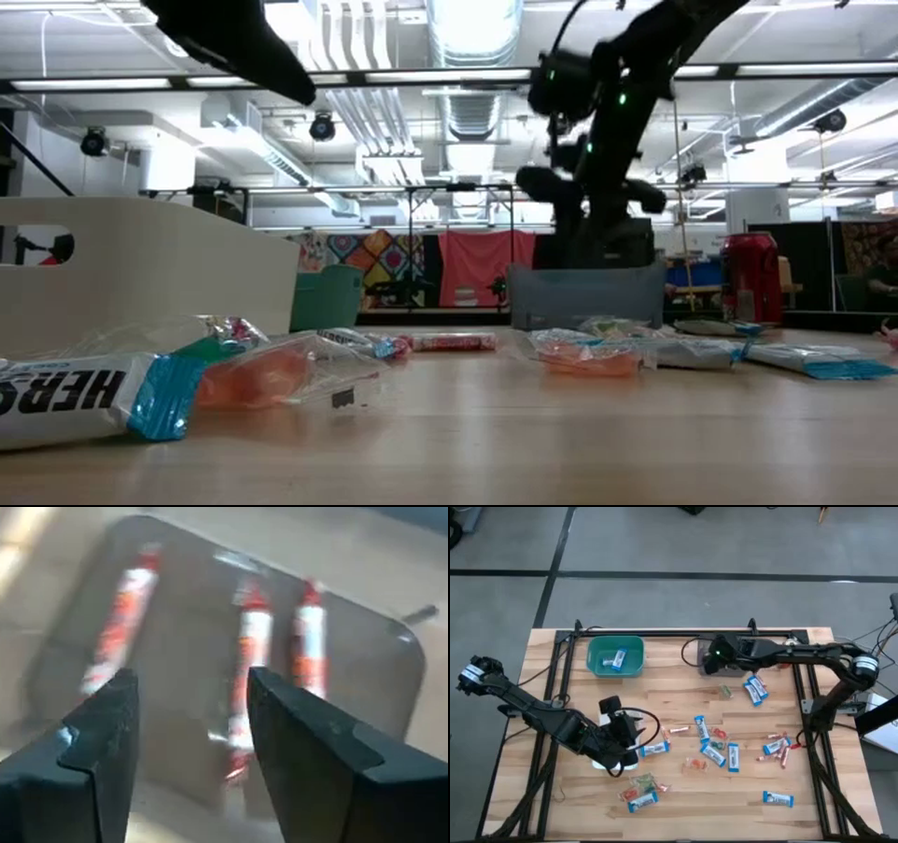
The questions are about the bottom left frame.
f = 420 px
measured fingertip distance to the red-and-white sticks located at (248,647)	9.6 centimeters
